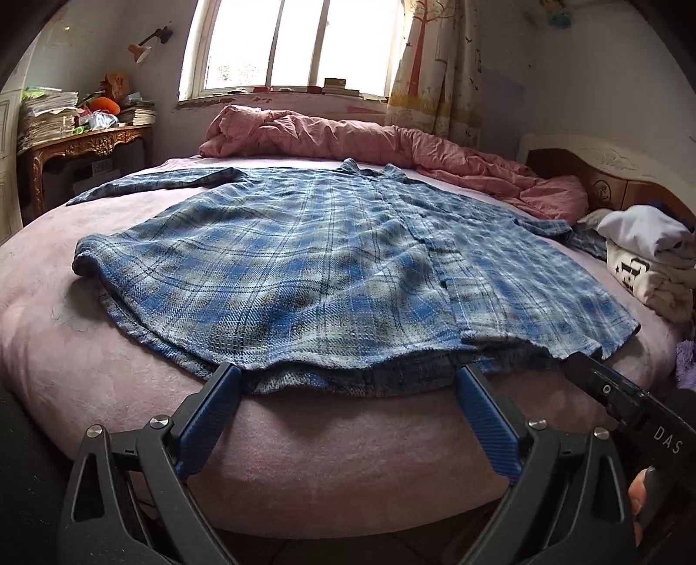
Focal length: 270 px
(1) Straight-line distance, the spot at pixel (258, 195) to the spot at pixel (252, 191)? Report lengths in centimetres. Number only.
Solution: 5.3
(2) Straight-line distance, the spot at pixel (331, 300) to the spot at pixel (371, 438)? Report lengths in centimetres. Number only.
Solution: 7.6
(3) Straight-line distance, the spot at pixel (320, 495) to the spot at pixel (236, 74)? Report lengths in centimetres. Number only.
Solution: 189.5
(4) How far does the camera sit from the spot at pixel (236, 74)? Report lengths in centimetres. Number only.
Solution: 114.6
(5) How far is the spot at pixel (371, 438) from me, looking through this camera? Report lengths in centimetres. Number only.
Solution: 9.6
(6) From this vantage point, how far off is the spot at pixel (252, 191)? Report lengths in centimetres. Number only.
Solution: 41.2
